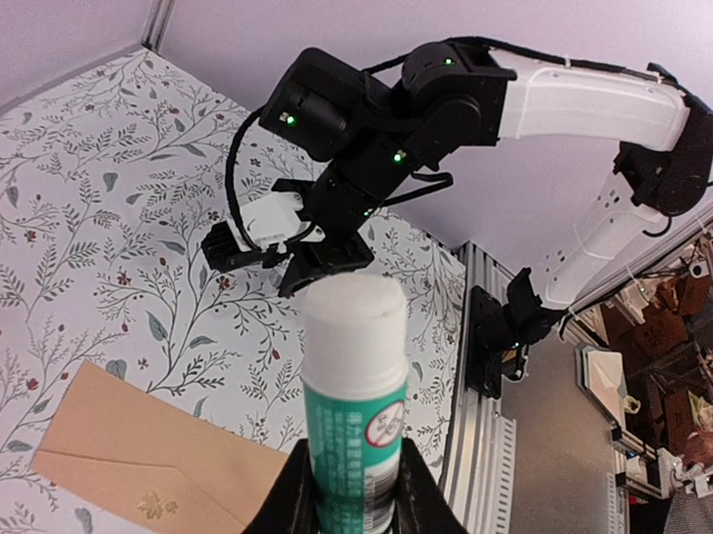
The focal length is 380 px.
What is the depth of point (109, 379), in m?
0.268
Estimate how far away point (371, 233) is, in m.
0.567
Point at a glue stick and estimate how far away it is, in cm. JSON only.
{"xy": [354, 367], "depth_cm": 5.7}
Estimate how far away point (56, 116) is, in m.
0.363
